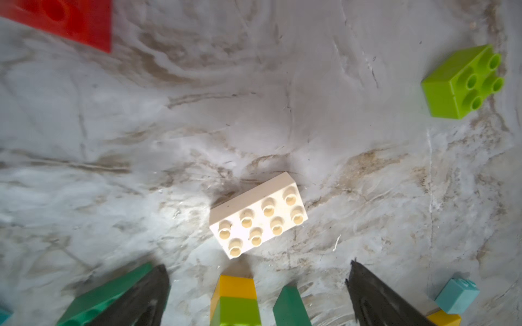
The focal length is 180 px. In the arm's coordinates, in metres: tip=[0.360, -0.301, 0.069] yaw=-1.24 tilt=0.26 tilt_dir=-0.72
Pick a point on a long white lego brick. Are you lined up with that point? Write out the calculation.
Long white lego brick: at (254, 218)
Where the gripper would land: (247, 231)
Gap right in the picture ≈ 0.005 m
Gap up in the picture ≈ 0.009 m
Picture right, in the arm's axes = (cos(yaw), sin(yaw)) = (cos(-1.24), sin(-1.24)) = (0.325, -0.946)
Picture up, in the arm's axes = (-sin(yaw), cos(yaw)) = (0.946, 0.325)
Move = gap right × picture right + gap up × picture up = 0.005 × (0.325, -0.946) + 0.009 × (0.946, 0.325) = (0.010, -0.002) m
Goal = tip + move = (0.360, -0.301) + (0.010, -0.002) = (0.370, -0.303) m
Length of the move = √(0.010² + (-0.002)²) = 0.010 m
Lined up (within 0.02 m)? 0.010 < 0.02, so yes
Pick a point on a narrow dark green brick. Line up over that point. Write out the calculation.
Narrow dark green brick: at (291, 315)
Where the gripper would land: (247, 231)
Gap right in the picture ≈ 0.036 m
Gap up in the picture ≈ -0.085 m
Picture right, in the arm's axes = (cos(yaw), sin(yaw)) = (cos(-1.24), sin(-1.24)) = (0.325, -0.946)
Picture up, in the arm's axes = (-sin(yaw), cos(yaw)) = (0.946, 0.325)
Move = gap right × picture right + gap up × picture up = 0.036 × (0.325, -0.946) + (-0.085) × (0.946, 0.325) = (-0.069, -0.062) m
Goal = tip + move = (0.360, -0.301) + (-0.069, -0.062) = (0.291, -0.363) m
Length of the move = √((-0.069)² + (-0.062)²) = 0.093 m
Lined up before the move (within 0.02 m)? 0.093 ≥ 0.02, so no
